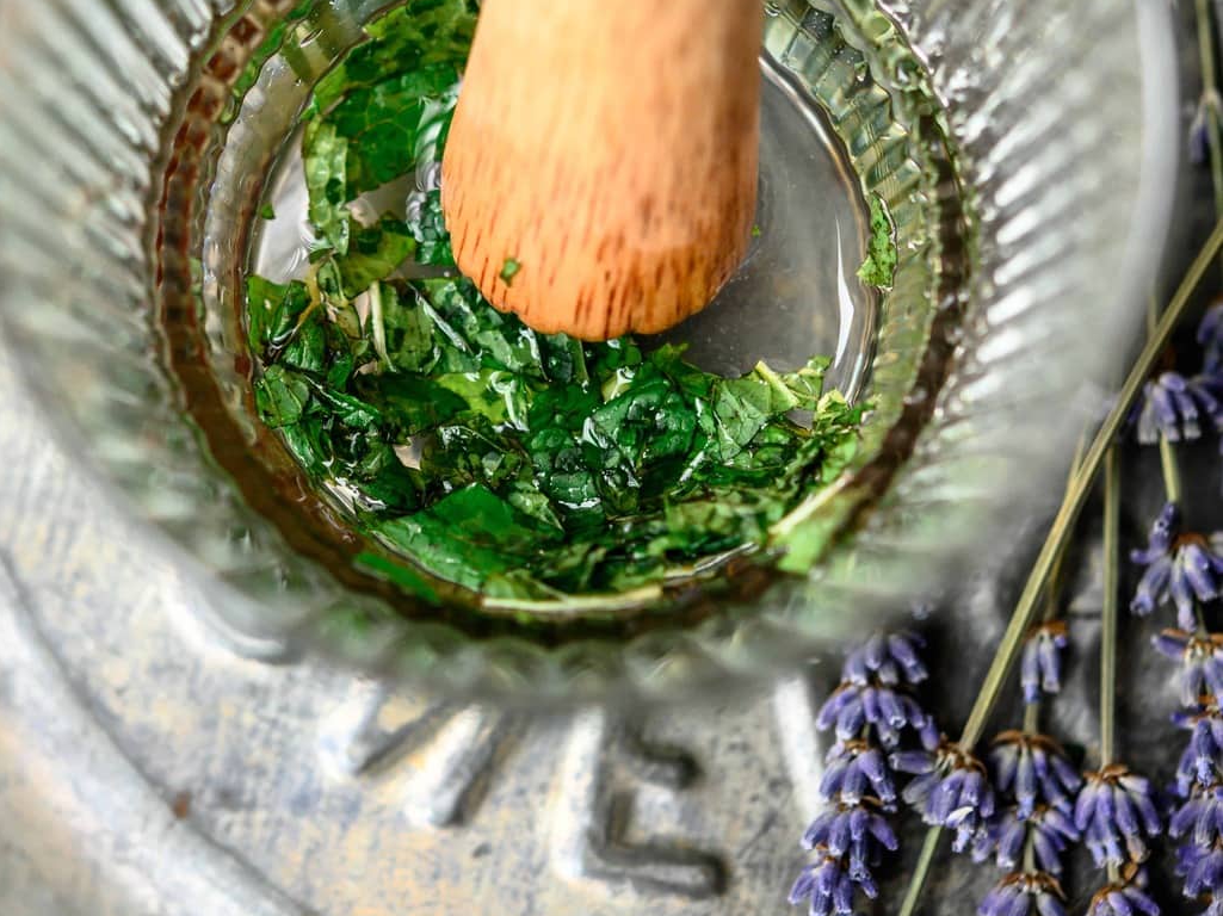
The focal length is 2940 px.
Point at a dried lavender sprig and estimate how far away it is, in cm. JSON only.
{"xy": [1080, 491], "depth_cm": 23.5}
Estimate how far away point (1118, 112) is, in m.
0.201
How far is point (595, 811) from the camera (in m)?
0.238
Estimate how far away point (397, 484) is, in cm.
22.6
